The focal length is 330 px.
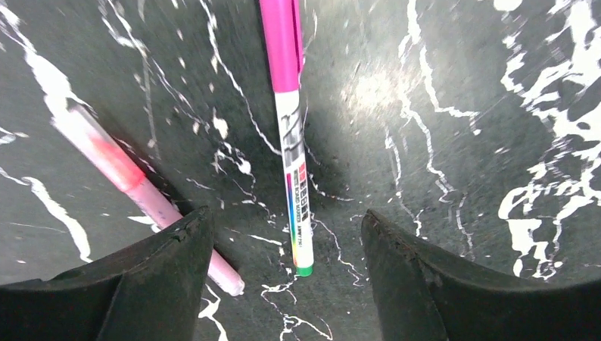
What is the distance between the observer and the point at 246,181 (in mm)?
159

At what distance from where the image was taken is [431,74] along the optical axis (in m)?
0.146

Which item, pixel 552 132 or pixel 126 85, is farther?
pixel 552 132

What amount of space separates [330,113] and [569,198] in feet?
0.487

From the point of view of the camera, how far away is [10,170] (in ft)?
0.469

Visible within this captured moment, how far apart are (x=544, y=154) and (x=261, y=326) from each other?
0.616 feet

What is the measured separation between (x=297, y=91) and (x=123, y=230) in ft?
0.368

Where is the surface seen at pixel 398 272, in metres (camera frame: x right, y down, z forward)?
(0.030, 0.031, 0.099)

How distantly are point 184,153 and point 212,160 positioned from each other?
0.013 metres

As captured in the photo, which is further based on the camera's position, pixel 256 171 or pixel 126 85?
pixel 256 171

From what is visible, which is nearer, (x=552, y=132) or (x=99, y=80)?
(x=99, y=80)

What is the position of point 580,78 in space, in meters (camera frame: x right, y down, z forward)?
(0.130, -0.043, 0.154)

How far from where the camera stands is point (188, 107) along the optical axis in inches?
5.51

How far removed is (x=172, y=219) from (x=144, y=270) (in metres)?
0.077

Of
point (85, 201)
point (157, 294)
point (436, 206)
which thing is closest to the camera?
point (157, 294)

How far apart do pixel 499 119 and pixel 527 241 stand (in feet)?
0.285

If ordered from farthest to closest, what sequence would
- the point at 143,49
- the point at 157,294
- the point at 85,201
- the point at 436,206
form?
the point at 436,206 → the point at 85,201 → the point at 143,49 → the point at 157,294

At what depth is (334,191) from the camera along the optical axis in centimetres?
16.7

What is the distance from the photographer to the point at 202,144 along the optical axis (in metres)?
0.148

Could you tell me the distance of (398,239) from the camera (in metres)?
0.103

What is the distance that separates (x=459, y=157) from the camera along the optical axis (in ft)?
0.544

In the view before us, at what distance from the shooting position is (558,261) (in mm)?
207

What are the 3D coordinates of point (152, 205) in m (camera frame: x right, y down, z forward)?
(-0.067, 0.016, 0.147)
